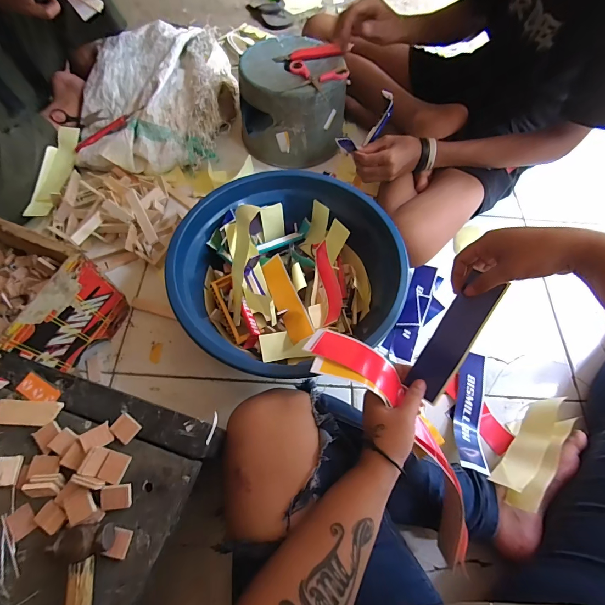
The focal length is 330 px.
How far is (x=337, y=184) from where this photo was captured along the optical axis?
0.56 meters

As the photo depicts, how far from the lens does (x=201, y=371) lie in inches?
22.05

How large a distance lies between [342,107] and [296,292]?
47.5cm

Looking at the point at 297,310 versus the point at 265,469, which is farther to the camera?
the point at 297,310

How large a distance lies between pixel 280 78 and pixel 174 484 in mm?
731

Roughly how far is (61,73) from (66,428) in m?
0.88

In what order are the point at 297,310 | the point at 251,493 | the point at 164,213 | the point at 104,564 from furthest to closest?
the point at 164,213, the point at 297,310, the point at 251,493, the point at 104,564

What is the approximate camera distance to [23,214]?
25.33 inches

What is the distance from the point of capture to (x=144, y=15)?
4.535 feet

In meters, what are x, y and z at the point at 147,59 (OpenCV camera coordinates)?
(-0.372, -0.584, 0.782)

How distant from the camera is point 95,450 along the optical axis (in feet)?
0.99

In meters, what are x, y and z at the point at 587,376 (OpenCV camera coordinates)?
(0.510, 0.132, 0.583)

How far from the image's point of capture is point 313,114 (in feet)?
2.22

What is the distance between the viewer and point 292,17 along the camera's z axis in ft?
4.38

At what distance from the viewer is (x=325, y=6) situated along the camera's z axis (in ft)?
4.53

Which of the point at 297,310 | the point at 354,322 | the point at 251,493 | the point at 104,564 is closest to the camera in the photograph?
the point at 104,564

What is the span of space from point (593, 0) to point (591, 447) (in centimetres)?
67.5

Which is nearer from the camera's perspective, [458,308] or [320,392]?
[458,308]

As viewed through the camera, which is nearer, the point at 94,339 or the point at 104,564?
the point at 104,564

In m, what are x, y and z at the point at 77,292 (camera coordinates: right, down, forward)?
(-0.325, -0.014, 0.469)

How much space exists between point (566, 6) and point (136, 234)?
2.726 feet

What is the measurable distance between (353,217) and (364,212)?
0.083 ft

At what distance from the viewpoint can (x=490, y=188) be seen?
0.66 meters
